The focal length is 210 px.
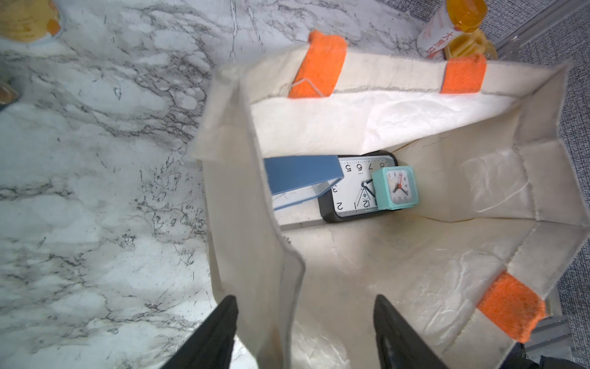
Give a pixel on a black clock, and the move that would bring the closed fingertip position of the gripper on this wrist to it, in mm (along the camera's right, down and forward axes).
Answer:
(354, 191), offset (84, -46, 238)

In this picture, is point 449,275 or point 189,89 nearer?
point 449,275

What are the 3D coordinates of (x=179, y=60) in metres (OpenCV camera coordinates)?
(-0.183, -0.179, 0.307)

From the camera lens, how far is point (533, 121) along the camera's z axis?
0.617 ft

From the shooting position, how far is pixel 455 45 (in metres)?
0.530

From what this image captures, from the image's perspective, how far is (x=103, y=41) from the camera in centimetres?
27.7

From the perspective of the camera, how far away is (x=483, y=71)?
196 mm

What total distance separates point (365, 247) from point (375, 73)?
0.225 metres

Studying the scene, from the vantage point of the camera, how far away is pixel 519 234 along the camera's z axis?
0.185 metres

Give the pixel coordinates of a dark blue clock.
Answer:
(300, 174)

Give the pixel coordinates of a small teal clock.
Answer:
(395, 188)

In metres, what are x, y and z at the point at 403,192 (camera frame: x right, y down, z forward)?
(0.157, 0.006, 0.320)

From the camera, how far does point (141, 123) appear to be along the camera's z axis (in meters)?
0.276

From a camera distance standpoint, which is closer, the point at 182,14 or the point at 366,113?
the point at 366,113

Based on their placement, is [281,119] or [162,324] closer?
[281,119]

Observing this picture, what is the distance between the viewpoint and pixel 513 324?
0.539ft

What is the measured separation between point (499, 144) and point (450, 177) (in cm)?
6.8

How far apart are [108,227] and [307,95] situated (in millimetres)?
277

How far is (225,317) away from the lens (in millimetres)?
80

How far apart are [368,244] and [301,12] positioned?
1.379ft
